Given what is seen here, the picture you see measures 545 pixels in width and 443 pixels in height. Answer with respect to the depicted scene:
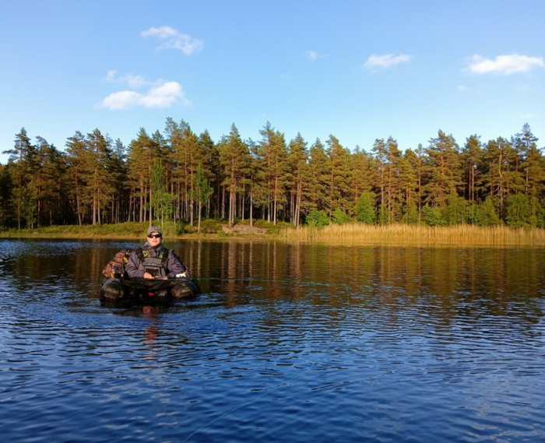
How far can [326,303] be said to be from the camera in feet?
53.5

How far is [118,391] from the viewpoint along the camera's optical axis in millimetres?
7781

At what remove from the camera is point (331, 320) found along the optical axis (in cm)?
1348

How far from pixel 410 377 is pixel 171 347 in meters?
5.12

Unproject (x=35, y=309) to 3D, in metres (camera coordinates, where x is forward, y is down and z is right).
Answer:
(14.52, 2.73, -7.36)

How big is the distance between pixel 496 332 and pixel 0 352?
11.8 m

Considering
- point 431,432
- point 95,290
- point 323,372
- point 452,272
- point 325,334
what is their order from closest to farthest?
point 431,432, point 323,372, point 325,334, point 95,290, point 452,272

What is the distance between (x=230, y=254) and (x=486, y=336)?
2900 cm

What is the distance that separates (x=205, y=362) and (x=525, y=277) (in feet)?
65.4

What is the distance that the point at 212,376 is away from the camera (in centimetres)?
850

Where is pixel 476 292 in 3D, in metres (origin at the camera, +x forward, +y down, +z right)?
(19.00, 2.88, 8.31)

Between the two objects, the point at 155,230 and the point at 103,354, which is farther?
the point at 155,230

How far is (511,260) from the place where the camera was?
33000mm

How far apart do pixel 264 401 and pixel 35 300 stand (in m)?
11.7

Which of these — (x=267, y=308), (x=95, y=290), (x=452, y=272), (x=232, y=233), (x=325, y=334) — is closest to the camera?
(x=325, y=334)

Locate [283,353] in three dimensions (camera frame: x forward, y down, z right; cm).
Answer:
(1000, 283, 24)

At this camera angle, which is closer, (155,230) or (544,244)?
(155,230)

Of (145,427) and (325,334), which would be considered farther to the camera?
(325,334)

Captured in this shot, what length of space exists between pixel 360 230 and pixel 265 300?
43.3 meters

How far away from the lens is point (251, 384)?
8.09 meters

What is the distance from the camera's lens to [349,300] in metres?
16.8

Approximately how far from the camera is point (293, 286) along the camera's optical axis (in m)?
20.3

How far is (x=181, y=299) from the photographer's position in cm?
1619
